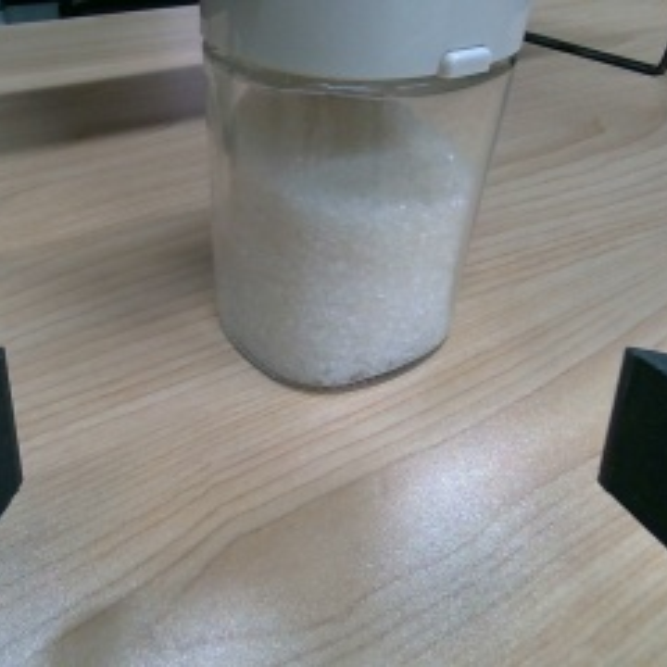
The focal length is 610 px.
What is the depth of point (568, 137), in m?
0.37
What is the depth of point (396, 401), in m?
0.20
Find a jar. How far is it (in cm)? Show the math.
Position in the image: (340, 234)
Edge pixels: (212, 194), (479, 194)
Size in the image = 479 - 212 = 267 px
True size ≈ 8.1 cm
Distance = focal length × true size / size in the image = 610 × 8.1 / 267 = 18.5 cm
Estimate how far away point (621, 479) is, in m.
0.09
